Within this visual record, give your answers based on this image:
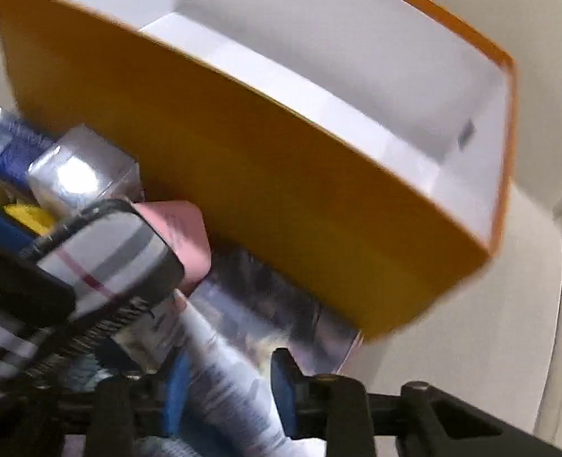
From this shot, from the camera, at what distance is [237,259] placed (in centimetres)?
22.0

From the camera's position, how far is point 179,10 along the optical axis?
1.152ft

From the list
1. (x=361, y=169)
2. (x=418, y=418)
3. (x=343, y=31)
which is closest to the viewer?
(x=418, y=418)

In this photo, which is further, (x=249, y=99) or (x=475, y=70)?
(x=475, y=70)

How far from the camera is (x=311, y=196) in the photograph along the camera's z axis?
17.3 cm

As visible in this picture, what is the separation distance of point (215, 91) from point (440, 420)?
0.453ft

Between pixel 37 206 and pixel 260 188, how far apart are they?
0.417ft

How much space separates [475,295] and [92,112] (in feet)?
0.94

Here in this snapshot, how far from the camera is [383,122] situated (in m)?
0.33

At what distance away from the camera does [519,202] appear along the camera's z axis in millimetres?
397

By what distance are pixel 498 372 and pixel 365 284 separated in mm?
144

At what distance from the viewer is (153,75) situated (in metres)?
0.17

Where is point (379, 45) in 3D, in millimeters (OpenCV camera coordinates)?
(77, -140, 293)

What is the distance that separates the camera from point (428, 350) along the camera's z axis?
247 millimetres

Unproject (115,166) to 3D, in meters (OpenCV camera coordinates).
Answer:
(-0.087, -0.034, 0.208)

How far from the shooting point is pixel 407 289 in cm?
18.1

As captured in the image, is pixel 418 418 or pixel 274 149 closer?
pixel 418 418

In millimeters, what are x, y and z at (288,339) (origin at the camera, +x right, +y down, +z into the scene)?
(4, 55, 204)

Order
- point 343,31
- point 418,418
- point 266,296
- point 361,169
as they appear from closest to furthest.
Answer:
1. point 418,418
2. point 361,169
3. point 266,296
4. point 343,31

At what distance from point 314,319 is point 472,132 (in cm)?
18.3

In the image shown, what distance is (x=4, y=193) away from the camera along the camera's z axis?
215mm

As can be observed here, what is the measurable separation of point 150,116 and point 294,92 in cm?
17.6
